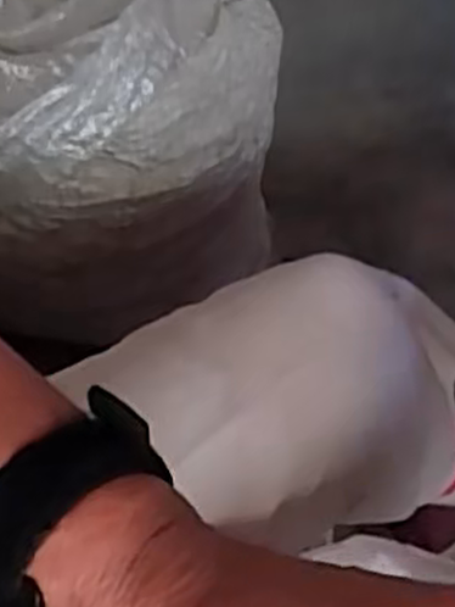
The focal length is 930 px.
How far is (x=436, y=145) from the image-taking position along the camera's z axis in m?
1.134

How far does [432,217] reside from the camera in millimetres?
1090

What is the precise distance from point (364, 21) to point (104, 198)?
2.267ft

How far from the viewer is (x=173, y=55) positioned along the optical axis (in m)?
0.617

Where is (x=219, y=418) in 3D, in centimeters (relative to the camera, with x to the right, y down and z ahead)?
(-0.4, 5.3, 45.3)

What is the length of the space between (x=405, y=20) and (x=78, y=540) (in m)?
1.167

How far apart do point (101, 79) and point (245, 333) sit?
23.0 cm

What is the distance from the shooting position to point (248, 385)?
45.4 centimetres

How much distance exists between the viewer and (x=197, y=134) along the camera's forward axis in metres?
0.707

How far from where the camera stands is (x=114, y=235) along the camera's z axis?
2.502 ft

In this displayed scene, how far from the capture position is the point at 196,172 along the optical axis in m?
0.742

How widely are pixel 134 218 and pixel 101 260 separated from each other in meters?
0.050

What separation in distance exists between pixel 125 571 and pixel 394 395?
266 mm

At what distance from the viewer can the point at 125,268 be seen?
79.1cm

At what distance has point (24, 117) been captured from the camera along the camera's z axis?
585mm

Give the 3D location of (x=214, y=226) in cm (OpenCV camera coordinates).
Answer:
(-1.1, -6.8, 80.7)

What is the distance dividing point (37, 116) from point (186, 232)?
22.7cm

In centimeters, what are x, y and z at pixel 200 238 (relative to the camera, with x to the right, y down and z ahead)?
(-2.4, -5.7, 80.5)
